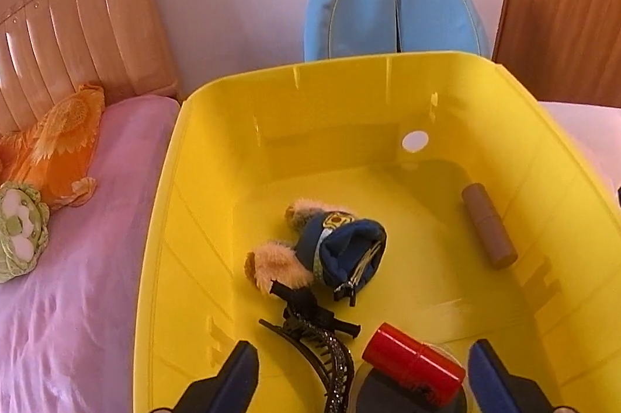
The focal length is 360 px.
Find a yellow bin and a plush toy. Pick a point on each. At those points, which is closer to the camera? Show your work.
Yellow bin: pixel (580, 317), depth ≈ 19.1 cm
Plush toy: pixel (337, 251), depth ≈ 21.4 cm
Depths: 19.1 < 21.4
Closer: yellow bin
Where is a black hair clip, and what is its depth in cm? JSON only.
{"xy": [311, 322], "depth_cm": 21.5}
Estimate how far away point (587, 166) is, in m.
0.167
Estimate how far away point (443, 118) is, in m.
0.291
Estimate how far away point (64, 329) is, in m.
0.465
